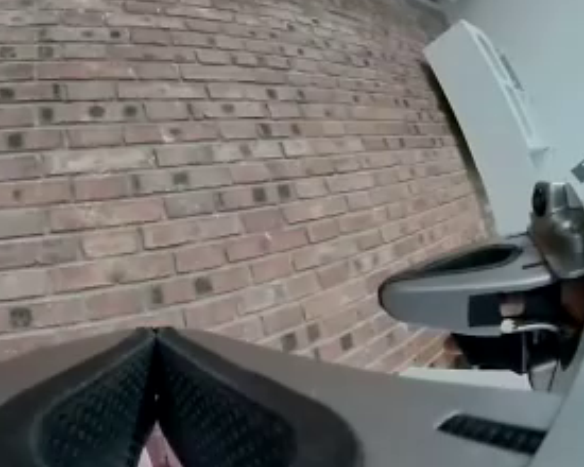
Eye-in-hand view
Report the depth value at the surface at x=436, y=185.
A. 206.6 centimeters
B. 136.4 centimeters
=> B
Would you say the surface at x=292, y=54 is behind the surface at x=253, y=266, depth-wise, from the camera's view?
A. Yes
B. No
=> A
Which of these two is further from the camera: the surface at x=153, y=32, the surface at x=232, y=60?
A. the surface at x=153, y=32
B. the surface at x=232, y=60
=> B
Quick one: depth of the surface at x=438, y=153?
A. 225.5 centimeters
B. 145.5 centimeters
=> B
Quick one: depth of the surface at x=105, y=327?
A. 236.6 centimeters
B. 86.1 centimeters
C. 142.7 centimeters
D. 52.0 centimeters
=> D
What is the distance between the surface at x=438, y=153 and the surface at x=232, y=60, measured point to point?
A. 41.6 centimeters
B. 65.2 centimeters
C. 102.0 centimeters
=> C
